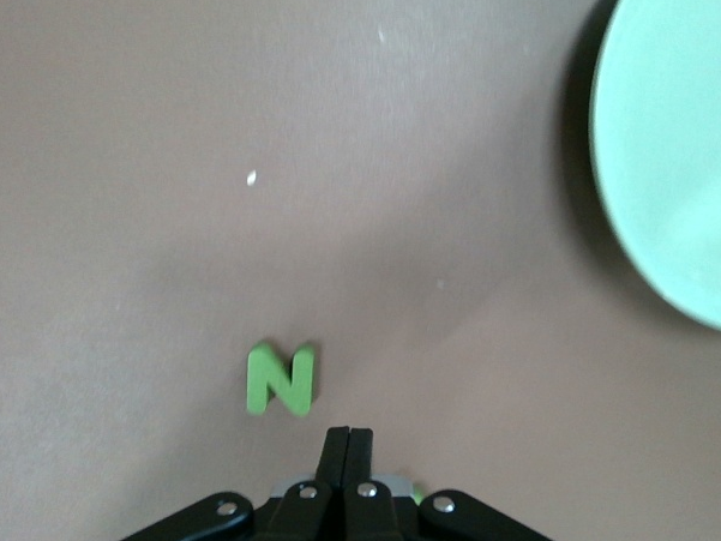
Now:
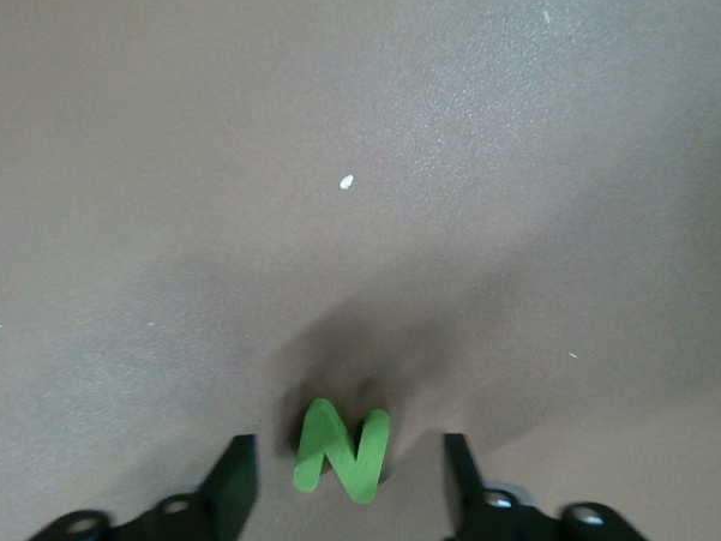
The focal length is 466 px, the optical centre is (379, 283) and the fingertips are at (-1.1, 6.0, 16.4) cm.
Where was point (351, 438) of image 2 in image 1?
[286, 370]
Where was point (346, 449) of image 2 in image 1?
[282, 378]
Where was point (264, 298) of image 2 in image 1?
[203, 274]
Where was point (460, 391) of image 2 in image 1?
[361, 323]
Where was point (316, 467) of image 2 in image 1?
[262, 395]
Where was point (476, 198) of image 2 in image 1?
[351, 178]
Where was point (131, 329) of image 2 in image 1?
[102, 313]
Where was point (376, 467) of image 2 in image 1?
[307, 388]
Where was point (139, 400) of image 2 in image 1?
[117, 367]
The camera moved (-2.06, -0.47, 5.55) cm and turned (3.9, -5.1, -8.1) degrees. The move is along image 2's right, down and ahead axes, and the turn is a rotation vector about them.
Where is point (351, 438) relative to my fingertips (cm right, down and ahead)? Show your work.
Match in image 1: (286, 370)
Lens distortion: small
Corrected for the turn = (286, 370) rotated by (-3.9, 5.1, 8.1) degrees = (314, 391)
Parallax in y = 391 - 438 = -47 px
Pixels from centre = 391 - 283 = 108 px
Depth = (focal length · move down - pixels from centre · move ahead) / parallax = (466 · (-0.47) - 108 · 5.55) / (-47) = (-219.02 - 599.4) / (-47) = -818.42 / (-47) = 17.4 cm
Right of the camera = (x - centre x) · depth / focal length = (351 - 379) · 17.4 / 466 = -1.0 cm
Down from the camera = (y - centre y) · depth / focal length = (438 - 283) · 17.4 / 466 = 5.8 cm
From the fingertips = (right, down, depth) - fingertips = (-1.0, 5.8, 17.4) - (-1.1, 6.0, 16.4) = (0.1, -0.2, 1.0) cm
Would closing now pinch that exact spot? maybe
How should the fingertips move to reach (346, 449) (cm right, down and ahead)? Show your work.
Match in image 1: (282, 378)
Lens distortion: small
Corrected for the turn = (282, 378) rotated by (-3.9, 5.1, 8.1) degrees = (309, 398)
Parallax in y = 398 - 449 = -51 px
Pixels from centre = 398 - 283 = 115 px
Depth = (focal length · move down - pixels from centre · move ahead) / parallax = (466 · (-0.47) - 115 · 5.55) / (-51) = (-219.02 - 638.25) / (-51) = -857.27 / (-51) = 16.8 cm
Right of the camera = (x - centre x) · depth / focal length = (346 - 379) · 16.8 / 466 = -1.2 cm
Down from the camera = (y - centre y) · depth / focal length = (449 - 283) · 16.8 / 466 = 6.0 cm
From the fingertips = (right, down, depth) - fingertips = (-1.2, 6.0, 16.8) - (-1.1, 6.0, 16.4) = (-0.1, 0.0, 0.4) cm
Would closing now pinch that exact spot? yes
